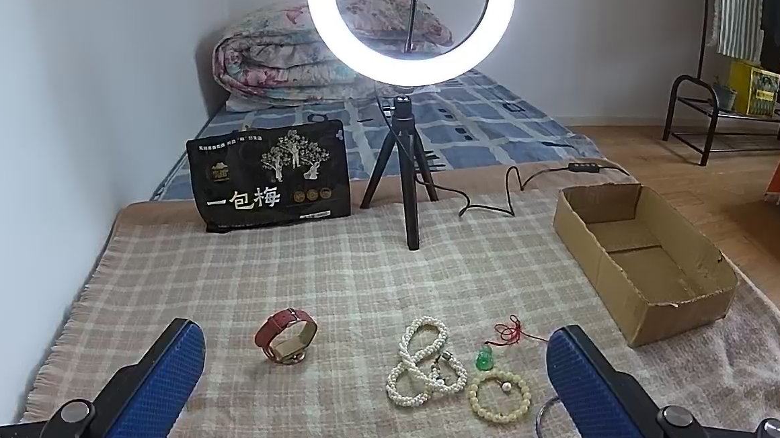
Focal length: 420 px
| the black bag_width | 144 millimetres |
| the black bag measured length | 237 millimetres |
| range the black bag at (252,176) to the black tripod at (401,134) | 226 millimetres |
| farther of the red watch and the black bag | the black bag |
| the black tripod z distance from camera | 562 millimetres |
